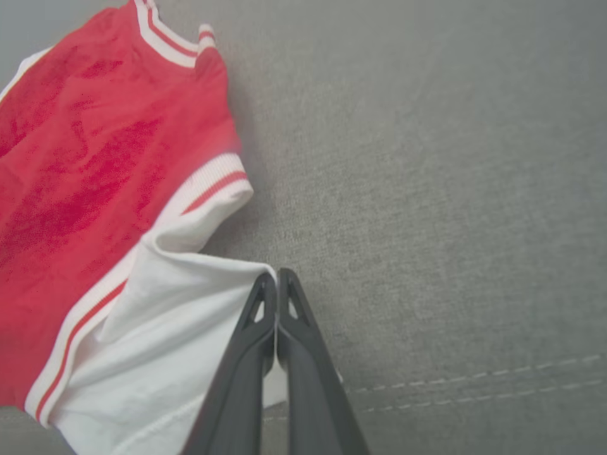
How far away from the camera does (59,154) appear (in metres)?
0.167

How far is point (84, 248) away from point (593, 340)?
7.91 inches

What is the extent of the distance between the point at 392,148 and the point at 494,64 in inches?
1.93

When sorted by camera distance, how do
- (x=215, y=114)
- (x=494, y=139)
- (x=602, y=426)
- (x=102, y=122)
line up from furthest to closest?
1. (x=102, y=122)
2. (x=215, y=114)
3. (x=494, y=139)
4. (x=602, y=426)

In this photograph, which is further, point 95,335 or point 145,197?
point 145,197

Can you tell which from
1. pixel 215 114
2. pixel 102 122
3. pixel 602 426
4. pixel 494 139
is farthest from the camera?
pixel 102 122

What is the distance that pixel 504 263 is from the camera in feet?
0.335

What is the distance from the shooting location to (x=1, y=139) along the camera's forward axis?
205 mm

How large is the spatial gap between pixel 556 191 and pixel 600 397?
60 millimetres

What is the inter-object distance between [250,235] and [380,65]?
0.301ft

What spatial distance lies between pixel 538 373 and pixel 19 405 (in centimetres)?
20.8

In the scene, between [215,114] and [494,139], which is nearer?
[494,139]

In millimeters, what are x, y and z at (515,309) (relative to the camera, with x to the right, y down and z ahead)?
(63, 25, 97)

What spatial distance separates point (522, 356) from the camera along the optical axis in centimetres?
9.2

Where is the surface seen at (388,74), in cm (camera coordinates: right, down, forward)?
(3.5, -6.4, 14.0)

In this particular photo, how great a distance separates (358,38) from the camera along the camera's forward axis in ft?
0.501

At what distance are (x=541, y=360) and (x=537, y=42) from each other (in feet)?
0.373

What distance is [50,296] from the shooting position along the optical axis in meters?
0.143

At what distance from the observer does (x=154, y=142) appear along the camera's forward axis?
0.156 meters

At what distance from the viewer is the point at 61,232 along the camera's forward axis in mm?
157

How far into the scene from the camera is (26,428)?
5.17 inches

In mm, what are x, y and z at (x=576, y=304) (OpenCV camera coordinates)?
(78, 22, 93)

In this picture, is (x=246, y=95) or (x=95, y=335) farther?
(x=246, y=95)
